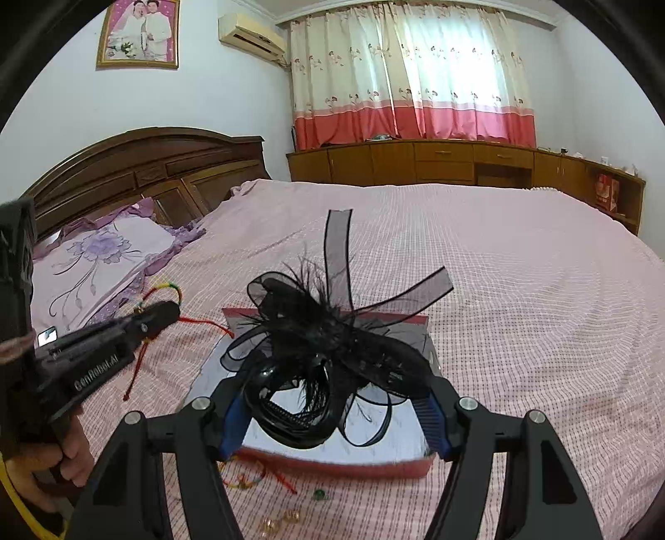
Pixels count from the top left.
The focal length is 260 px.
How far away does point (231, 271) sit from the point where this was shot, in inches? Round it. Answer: 24 in
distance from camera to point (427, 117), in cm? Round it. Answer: 182 cm
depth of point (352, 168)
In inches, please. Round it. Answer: 79 in
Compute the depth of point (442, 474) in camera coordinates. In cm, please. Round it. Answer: 18 cm
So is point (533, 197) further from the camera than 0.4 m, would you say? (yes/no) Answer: Yes
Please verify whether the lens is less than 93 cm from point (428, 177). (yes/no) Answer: No
